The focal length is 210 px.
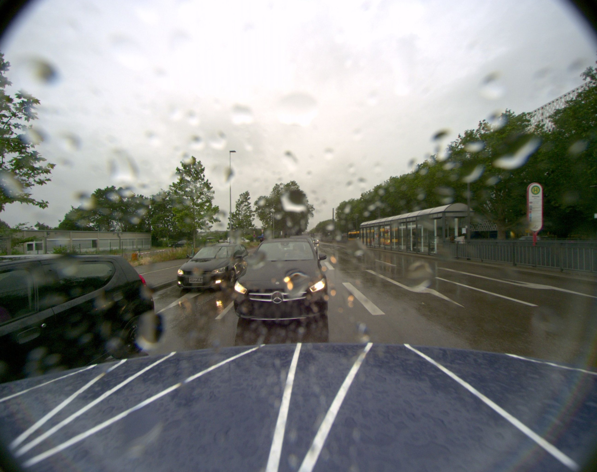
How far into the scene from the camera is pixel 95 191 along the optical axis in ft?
189

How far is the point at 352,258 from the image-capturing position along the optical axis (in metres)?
15.1

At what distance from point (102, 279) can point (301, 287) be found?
2655mm

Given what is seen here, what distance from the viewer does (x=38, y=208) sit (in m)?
7.97

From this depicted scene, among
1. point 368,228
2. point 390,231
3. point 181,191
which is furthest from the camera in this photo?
point 368,228

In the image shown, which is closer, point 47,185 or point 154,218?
point 47,185

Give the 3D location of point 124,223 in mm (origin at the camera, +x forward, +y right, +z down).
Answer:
(60438, -50343, -4191)

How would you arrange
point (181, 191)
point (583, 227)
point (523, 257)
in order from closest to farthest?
point (523, 257) → point (181, 191) → point (583, 227)

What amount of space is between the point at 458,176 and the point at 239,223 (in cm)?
3492

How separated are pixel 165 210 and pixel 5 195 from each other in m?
55.2

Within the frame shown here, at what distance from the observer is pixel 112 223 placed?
66470mm

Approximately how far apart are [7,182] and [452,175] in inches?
1640

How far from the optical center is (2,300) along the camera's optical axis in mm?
1905

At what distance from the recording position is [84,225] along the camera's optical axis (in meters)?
62.2

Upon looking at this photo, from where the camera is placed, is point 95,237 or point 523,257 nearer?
point 523,257

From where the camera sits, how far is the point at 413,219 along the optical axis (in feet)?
49.9

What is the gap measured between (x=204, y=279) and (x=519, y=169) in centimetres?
3675

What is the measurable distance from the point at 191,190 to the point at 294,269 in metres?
16.8

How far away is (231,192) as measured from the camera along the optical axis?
25.7 m

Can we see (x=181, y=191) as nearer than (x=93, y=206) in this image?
Yes

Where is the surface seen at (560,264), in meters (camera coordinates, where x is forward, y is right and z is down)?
(6.72, 8.35, 0.83)

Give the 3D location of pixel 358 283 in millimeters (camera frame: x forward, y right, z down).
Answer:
(7338, 2075, 1566)

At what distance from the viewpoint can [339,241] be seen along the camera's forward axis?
42617mm
